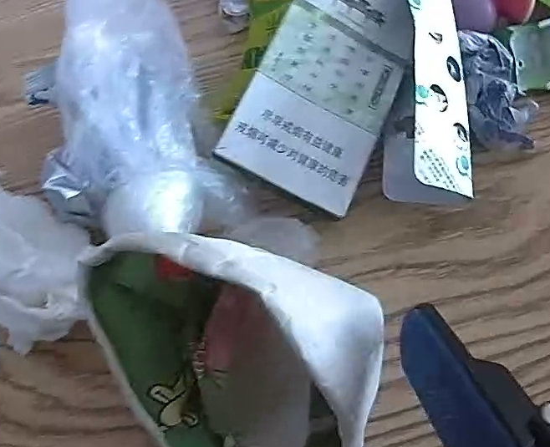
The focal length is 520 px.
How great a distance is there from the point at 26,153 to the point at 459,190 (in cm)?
20.5

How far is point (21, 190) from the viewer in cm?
22.5

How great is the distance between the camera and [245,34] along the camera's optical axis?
0.959 feet

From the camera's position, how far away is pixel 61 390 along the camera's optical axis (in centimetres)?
16.5

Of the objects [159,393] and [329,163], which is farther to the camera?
[329,163]

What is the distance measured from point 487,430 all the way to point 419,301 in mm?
103

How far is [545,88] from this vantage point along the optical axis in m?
0.249

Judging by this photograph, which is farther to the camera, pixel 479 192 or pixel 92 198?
pixel 479 192

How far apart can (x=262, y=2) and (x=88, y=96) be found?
4.05 inches

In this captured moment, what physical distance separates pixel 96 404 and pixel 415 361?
109mm

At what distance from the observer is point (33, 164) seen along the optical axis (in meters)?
0.235

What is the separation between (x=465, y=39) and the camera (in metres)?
0.207

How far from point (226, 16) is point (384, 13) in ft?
0.376

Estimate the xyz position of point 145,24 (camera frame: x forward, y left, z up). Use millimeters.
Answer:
(186, 49, 78)

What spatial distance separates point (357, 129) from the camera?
199mm

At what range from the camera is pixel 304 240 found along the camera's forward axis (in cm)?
18.8

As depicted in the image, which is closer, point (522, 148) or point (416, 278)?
point (416, 278)

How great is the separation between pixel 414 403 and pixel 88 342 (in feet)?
0.381

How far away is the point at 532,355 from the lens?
0.541 ft

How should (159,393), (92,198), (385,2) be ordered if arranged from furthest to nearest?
1. (385,2)
2. (92,198)
3. (159,393)

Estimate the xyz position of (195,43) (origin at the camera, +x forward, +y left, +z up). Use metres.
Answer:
(0.290, 0.046, 0.107)

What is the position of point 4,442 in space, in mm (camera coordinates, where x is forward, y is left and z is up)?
(152, 91, -81)

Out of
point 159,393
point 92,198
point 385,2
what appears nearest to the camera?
point 159,393
